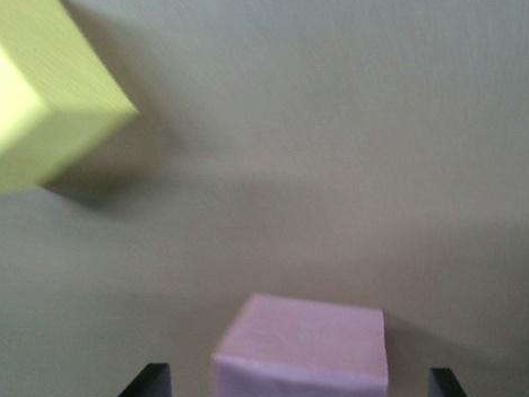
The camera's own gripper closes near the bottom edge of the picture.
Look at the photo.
(1) Could you tell me the side and height adjustment to line the gripper up with the yellow block at (19,96) (mm)? Tell me briefly.
Solution: 85 mm left and 104 mm up, then it's aligned.
(2) What's the distance from my viewpoint to the yellow block at (19,96) (mm)? Tell me briefly.
Solution: It's 135 mm away.
